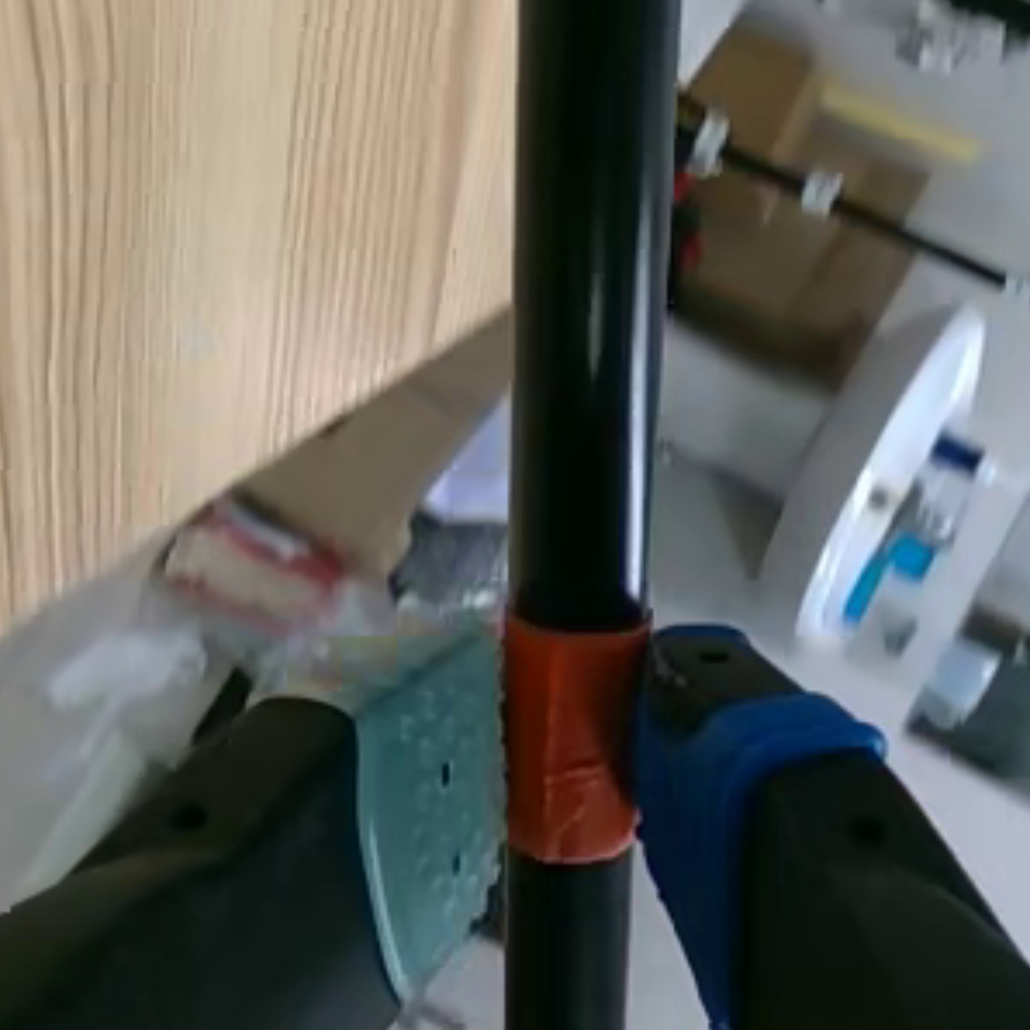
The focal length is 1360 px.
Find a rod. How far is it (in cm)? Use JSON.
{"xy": [592, 257], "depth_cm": 10.2}
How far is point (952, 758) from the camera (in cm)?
224.4
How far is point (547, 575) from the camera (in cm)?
11.3
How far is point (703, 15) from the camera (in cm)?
179.9
